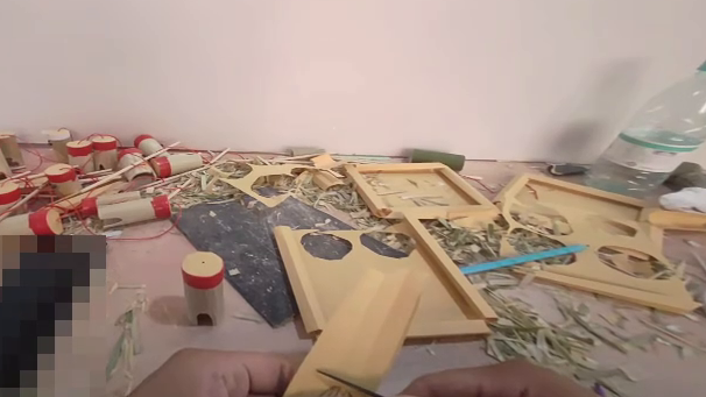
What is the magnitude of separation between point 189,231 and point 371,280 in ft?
0.725

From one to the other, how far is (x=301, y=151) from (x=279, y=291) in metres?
0.284

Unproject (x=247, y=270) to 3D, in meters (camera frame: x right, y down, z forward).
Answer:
(-0.094, 0.087, 0.328)

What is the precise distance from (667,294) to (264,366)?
0.368m

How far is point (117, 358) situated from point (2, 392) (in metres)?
0.073

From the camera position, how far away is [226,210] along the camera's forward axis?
0.398 m

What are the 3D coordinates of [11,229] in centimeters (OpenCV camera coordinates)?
(-31.8, 4.7, 27.1)

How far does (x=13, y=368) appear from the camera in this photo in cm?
21.0

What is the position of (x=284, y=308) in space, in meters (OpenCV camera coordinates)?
(-0.056, 0.117, 0.306)

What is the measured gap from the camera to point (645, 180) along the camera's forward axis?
58.9cm

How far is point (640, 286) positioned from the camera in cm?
42.8

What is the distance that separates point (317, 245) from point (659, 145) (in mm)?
420

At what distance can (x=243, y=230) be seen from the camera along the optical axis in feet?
1.222

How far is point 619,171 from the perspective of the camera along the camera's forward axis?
0.589m

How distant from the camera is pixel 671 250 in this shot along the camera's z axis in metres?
0.498

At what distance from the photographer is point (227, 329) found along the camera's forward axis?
0.281 m

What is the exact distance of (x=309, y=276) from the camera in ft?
1.069
